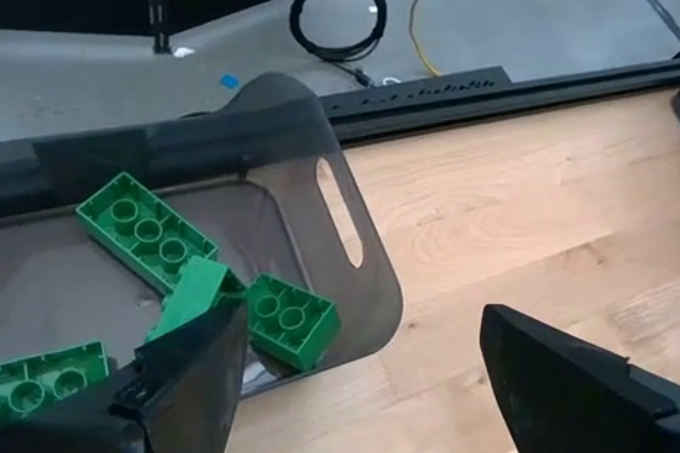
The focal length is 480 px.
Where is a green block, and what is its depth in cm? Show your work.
Position in the image: (135, 225)
Endpoints: (123, 260), (167, 206)
Apparent span = sqrt((167 - 123)^2 + (260 - 206)^2) = 70 px
Actual span: about 3.5 cm
Depth = focal length * actual span / apparent span = 480 * 3.5 / 70 = 24.0 cm
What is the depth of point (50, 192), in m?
0.242
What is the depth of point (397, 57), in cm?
155.9
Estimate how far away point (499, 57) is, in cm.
170.3
